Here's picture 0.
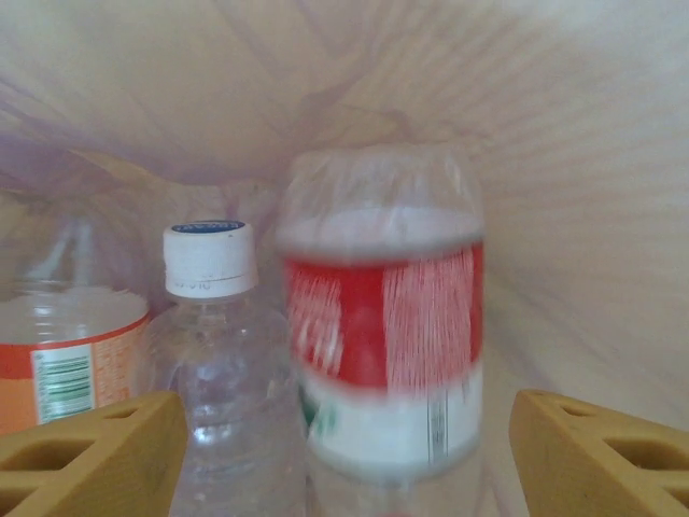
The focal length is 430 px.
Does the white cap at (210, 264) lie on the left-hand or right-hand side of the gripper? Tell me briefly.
Left.

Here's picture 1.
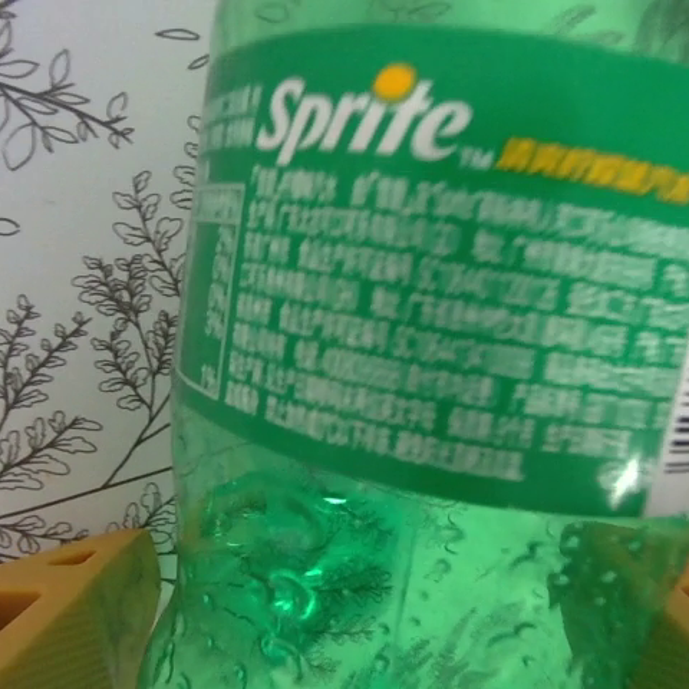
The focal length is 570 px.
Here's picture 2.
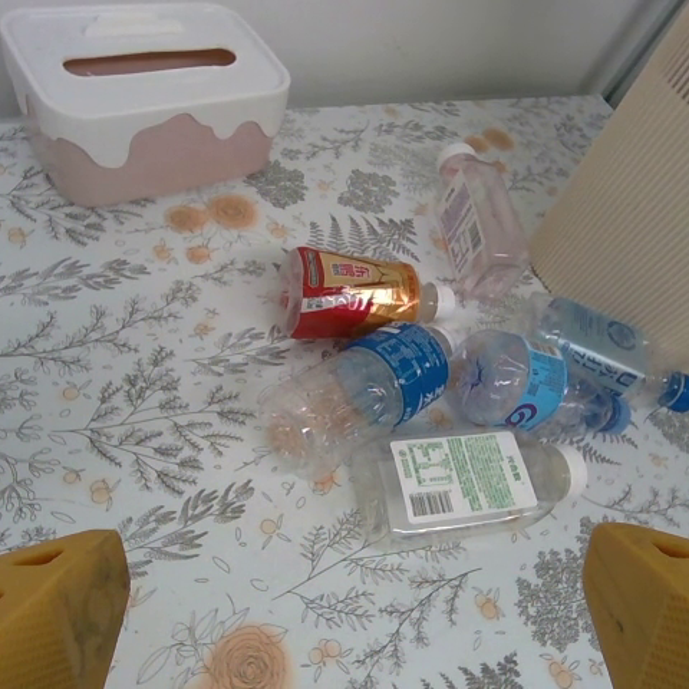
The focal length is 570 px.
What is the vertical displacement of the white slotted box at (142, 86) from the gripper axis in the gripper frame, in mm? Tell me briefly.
It's 67 millimeters up.

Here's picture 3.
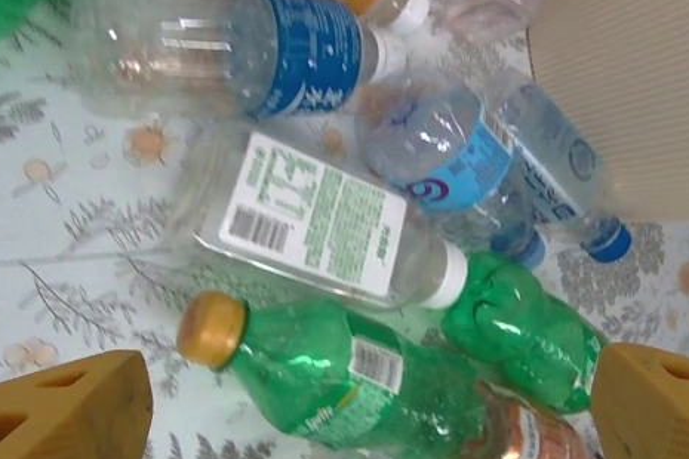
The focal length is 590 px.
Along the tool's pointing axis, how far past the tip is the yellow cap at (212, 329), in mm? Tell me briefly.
Approx. 114 millimeters.

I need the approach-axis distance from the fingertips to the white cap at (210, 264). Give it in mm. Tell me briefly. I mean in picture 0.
51 millimeters or so.

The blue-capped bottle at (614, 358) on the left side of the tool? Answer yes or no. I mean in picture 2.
No.

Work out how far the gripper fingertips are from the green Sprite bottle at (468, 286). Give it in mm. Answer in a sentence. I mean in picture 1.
The fingertips are 57 millimeters from the green Sprite bottle at (468, 286).

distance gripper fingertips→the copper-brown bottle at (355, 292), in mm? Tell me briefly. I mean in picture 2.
About 309 millimeters straight-line.

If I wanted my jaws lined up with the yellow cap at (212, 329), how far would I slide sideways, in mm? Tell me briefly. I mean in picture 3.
Something like 63 millimeters left.

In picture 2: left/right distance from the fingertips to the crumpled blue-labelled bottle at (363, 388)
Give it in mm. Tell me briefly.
Approximately 8 millimeters right.

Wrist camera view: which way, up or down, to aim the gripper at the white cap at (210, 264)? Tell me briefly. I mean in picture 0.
Shift up.

